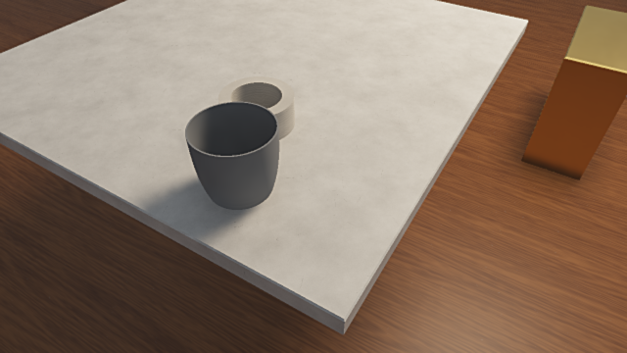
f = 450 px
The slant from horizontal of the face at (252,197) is 78 deg.
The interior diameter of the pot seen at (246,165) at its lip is 4.1 in.
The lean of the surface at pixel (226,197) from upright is 11 deg.
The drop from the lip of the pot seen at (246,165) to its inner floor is 3.5 in.
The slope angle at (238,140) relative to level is 82 deg.
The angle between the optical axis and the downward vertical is 47 deg.
